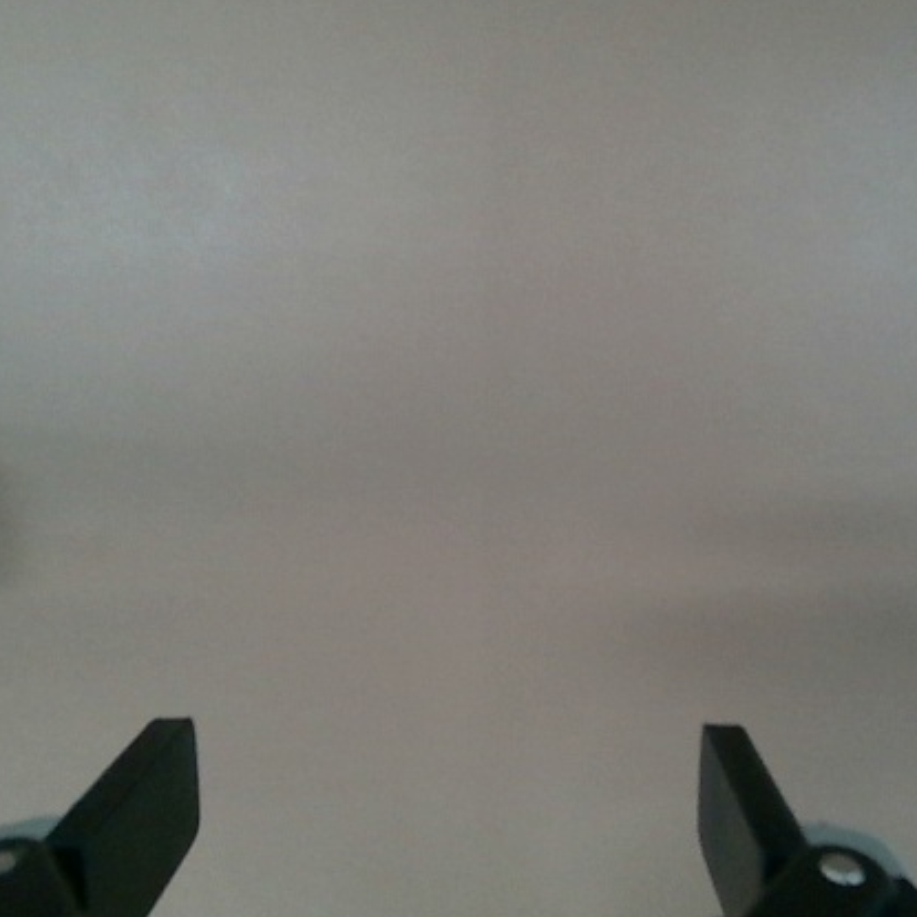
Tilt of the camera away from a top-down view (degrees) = 11 deg
